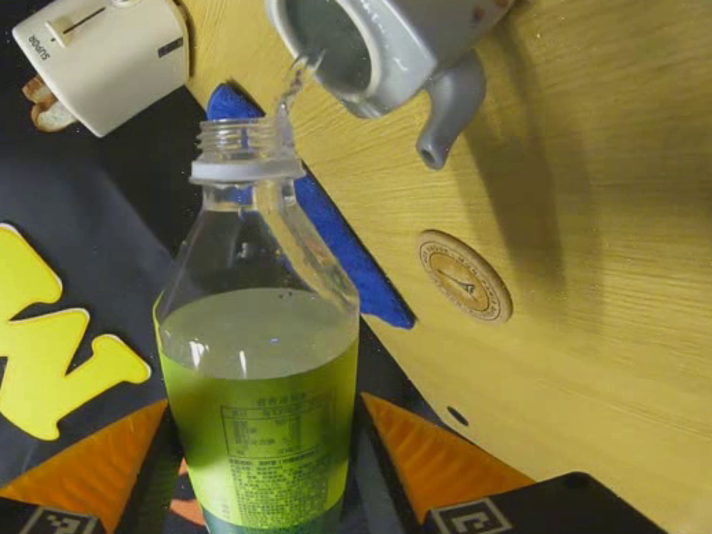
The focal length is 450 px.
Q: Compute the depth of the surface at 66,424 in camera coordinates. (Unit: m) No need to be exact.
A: Close to 0.55 metres.
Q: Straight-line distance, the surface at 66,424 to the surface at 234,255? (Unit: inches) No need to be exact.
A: Straight line: 27 inches.
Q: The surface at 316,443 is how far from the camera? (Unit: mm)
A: Close to 113 millimetres.
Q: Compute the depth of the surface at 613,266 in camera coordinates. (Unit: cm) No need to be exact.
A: Around 17 centimetres.
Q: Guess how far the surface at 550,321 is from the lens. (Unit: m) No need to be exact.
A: Close to 0.25 metres.
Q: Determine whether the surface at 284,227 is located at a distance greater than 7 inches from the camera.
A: No
